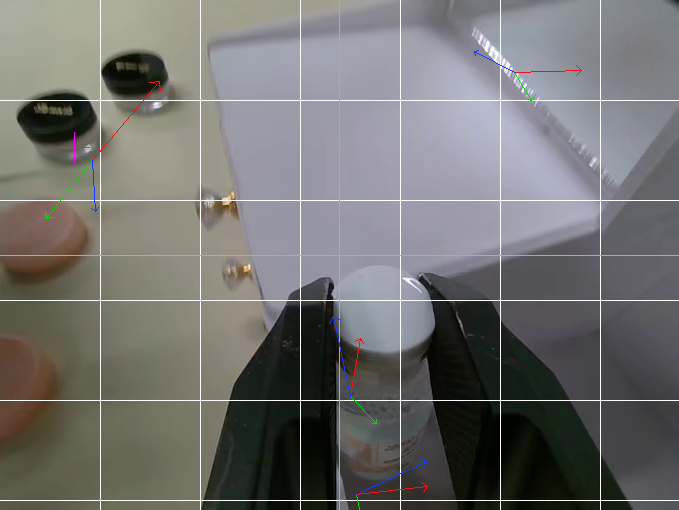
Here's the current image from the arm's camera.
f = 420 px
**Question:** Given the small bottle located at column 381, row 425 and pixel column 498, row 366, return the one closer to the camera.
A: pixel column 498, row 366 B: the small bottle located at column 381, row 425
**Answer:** A

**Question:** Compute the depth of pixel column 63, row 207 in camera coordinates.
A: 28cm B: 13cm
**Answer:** A

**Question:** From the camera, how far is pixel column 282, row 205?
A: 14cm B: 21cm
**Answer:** A

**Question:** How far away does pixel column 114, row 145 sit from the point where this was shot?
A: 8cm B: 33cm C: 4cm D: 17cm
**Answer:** B

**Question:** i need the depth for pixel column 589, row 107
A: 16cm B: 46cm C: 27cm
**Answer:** A

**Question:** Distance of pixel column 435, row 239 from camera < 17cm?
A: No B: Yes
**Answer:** B

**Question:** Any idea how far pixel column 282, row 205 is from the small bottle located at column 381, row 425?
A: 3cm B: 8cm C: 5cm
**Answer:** B

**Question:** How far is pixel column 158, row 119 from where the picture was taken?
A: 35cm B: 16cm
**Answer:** A

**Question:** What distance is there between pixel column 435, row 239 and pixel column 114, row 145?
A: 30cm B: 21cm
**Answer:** A

